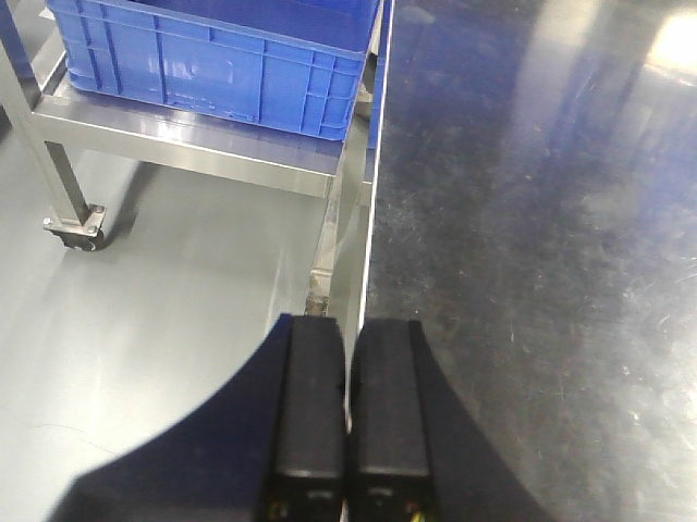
The depth at the blue crate at (x=208, y=64) is 0.733 meters.
Of the table at (x=523, y=218) and point (x=75, y=454), the one farther from the camera is point (x=75, y=454).
From the lens, point (x=224, y=312) is about 1.080 meters away.
The estimated depth of point (x=671, y=125) from the camera is 0.350 meters.
From the viewpoint of this photo, point (x=546, y=443) is 0.232 meters away.
Comparing point (x=575, y=245) and point (x=68, y=259), the smaller distance from the camera belongs to point (x=575, y=245).
Looking through the camera, point (x=491, y=405) is about 0.237 meters away.
